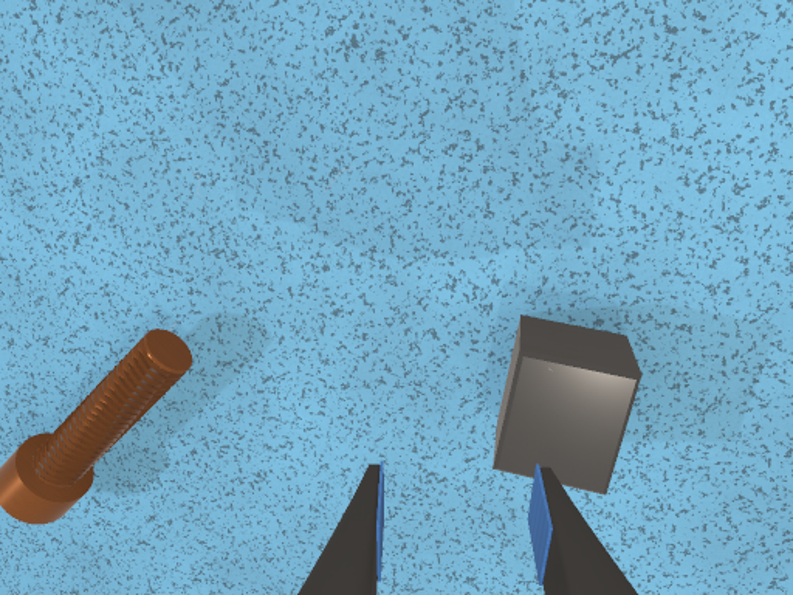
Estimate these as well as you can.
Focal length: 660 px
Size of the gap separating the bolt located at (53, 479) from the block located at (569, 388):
110 mm
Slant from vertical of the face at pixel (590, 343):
0 degrees
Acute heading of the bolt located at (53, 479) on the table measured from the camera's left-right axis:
45 degrees
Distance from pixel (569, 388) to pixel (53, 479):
195 mm
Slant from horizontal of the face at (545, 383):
0 degrees
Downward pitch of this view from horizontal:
69 degrees
